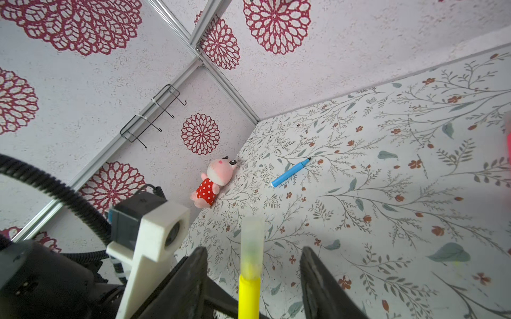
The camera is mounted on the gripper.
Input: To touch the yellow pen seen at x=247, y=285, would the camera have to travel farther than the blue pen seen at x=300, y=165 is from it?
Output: no
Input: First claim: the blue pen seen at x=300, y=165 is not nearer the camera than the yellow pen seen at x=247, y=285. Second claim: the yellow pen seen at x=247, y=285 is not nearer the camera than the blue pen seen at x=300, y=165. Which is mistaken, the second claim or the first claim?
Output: the second claim
